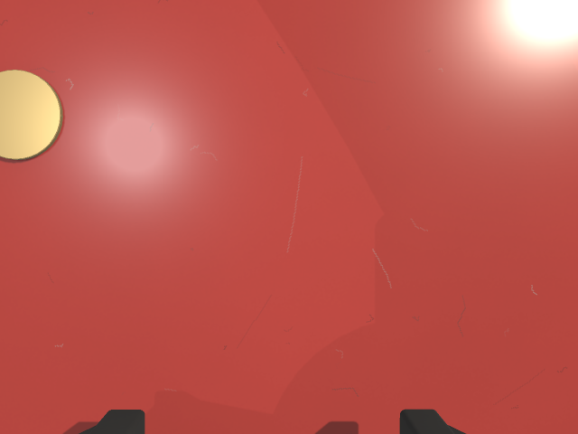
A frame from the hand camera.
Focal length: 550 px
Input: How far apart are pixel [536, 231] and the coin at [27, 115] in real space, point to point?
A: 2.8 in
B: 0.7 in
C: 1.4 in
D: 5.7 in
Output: D
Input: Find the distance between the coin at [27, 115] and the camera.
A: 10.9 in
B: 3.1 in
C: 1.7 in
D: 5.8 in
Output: D
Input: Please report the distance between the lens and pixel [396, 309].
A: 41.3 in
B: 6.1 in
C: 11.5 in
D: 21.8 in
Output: B
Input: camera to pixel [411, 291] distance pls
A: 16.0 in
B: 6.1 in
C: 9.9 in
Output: B
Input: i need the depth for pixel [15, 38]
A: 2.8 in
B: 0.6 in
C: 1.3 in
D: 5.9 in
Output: D
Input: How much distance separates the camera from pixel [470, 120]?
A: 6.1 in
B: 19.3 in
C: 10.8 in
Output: A
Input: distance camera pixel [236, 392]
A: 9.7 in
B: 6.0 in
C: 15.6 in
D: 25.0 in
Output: B
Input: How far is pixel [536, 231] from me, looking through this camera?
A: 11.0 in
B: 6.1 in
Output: B
